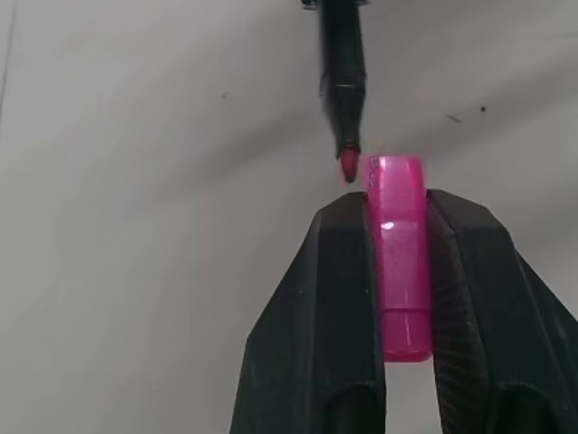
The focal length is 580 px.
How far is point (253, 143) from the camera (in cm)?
22.6
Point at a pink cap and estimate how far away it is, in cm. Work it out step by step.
Pixel: (397, 253)
Opposite edges: (393, 157), (414, 361)
Apparent span = sqrt((414 - 393)^2 + (361 - 157)^2) = 205 px
Real span: about 3.3 cm
Depth = focal length * real span / apparent span = 580 * 3.3 / 205 = 9.3 cm
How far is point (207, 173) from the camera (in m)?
0.231
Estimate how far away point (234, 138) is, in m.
0.233
